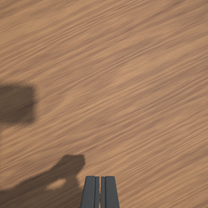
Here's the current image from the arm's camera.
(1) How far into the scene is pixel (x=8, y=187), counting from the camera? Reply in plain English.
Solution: Estimated at 162 mm.
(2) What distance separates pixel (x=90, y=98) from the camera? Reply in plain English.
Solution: It's about 162 mm away.
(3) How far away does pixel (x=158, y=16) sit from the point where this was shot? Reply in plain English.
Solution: Approximately 161 mm.
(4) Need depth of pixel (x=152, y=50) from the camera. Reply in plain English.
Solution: The depth is 163 mm.
